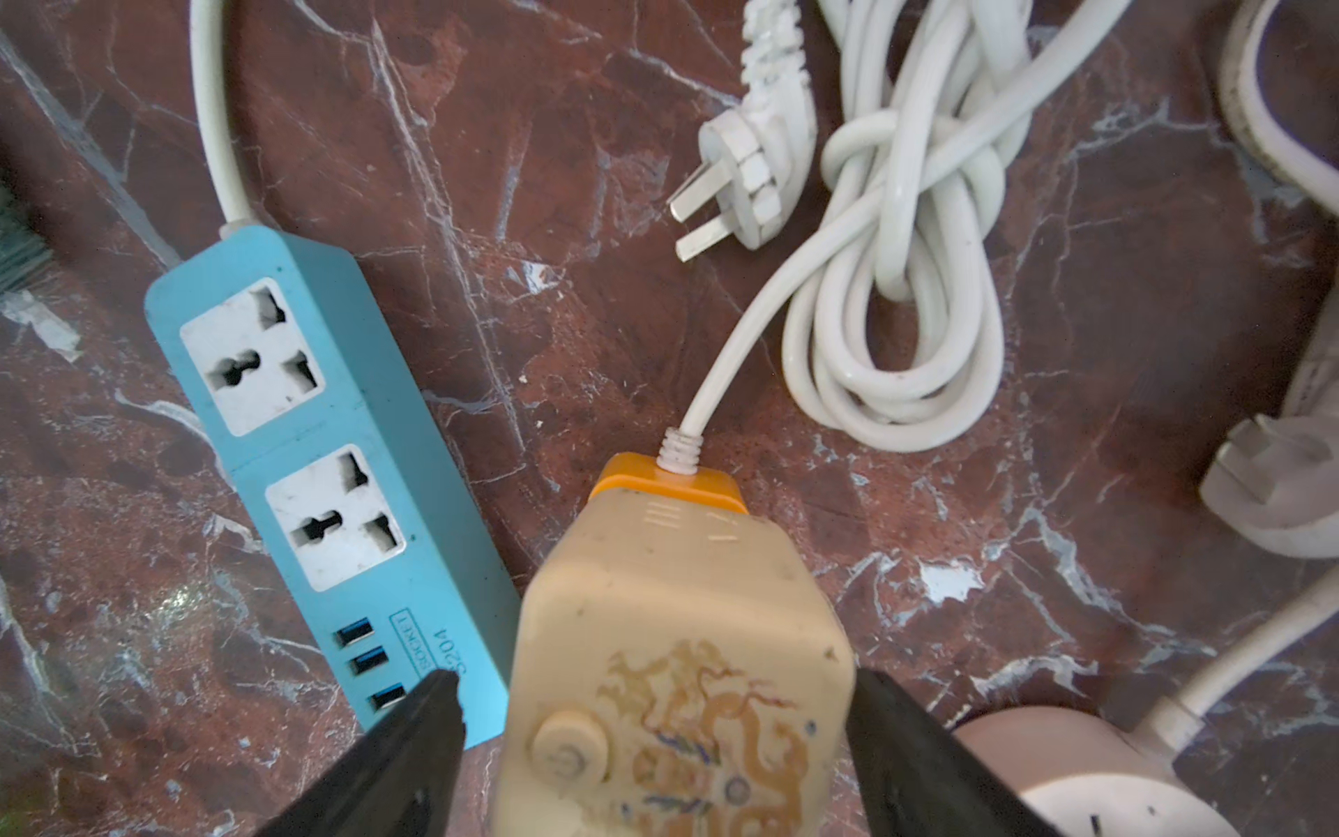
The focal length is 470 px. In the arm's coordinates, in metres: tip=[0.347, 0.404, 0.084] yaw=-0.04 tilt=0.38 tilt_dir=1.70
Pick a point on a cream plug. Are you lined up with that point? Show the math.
Cream plug: at (673, 674)
Spot straight below the gripper: (657, 690)
Gap right in the picture ≈ 0.003 m
Gap up in the picture ≈ 0.014 m
Picture right, in the arm's axes = (cos(yaw), sin(yaw)) = (cos(-0.04), sin(-0.04)) = (0.999, -0.040)
Picture up, in the arm's axes = (-sin(yaw), cos(yaw)) = (0.040, 0.999)
Move = gap right × picture right + gap up × picture up = 0.003 × (0.999, -0.040) + 0.014 × (0.040, 0.999) = (0.004, 0.014) m
New position = tip + move = (0.347, 0.404) + (0.004, 0.014) = (0.351, 0.418) m
Distance to move = √(0.004² + 0.014²) = 0.015 m
Lined up (within 0.02 m)? 0.015 < 0.02, so yes
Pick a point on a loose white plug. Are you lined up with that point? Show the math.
Loose white plug: at (747, 175)
Spot straight below the gripper: (657, 690)
Gap right in the picture ≈ 0.020 m
Gap up in the picture ≈ 0.108 m
Picture right, in the arm's axes = (cos(yaw), sin(yaw)) = (cos(-0.04), sin(-0.04)) = (0.999, -0.040)
Picture up, in the arm's axes = (-sin(yaw), cos(yaw)) = (0.040, 0.999)
Move = gap right × picture right + gap up × picture up = 0.020 × (0.999, -0.040) + 0.108 × (0.040, 0.999) = (0.024, 0.107) m
New position = tip + move = (0.347, 0.404) + (0.024, 0.107) = (0.371, 0.511) m
Distance to move = √(0.024² + 0.107²) = 0.110 m
Lined up (within 0.02 m)? 0.110 ≥ 0.02, so no
